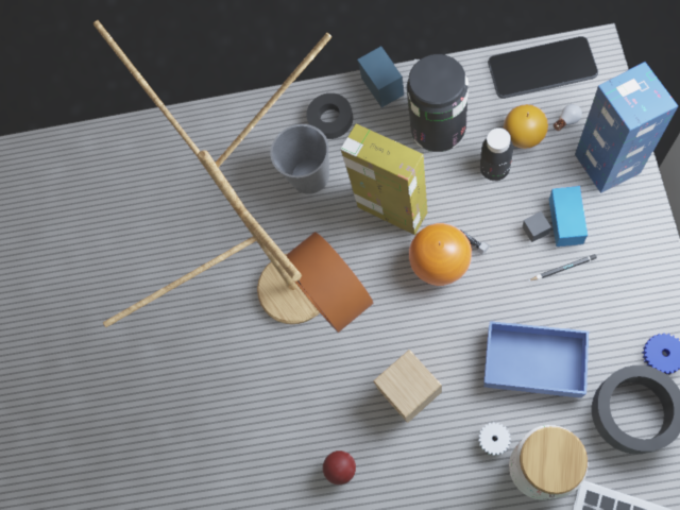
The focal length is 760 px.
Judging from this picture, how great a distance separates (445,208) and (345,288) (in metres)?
0.373

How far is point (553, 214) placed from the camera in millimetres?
1046

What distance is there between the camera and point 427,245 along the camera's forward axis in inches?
39.10

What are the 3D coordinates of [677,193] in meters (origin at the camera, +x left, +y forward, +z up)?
(-0.735, 1.634, 0.133)

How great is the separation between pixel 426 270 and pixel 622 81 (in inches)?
13.18

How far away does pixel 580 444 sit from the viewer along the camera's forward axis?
2.713 feet

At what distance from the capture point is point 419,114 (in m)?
1.025

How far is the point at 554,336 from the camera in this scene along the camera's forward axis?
1004mm

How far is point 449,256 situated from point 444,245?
15 mm

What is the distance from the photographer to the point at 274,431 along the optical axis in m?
1.018

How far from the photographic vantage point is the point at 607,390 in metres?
0.929

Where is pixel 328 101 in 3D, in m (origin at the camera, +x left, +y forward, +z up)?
(0.017, 1.149, 0.231)

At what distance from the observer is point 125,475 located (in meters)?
1.028

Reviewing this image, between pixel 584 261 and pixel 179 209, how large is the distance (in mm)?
590

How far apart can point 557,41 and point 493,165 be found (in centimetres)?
25.0

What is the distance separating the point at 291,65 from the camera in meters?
2.232

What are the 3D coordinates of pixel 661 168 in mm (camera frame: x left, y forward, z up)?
(-730, 1706, 197)

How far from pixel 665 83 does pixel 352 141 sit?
57.45 inches
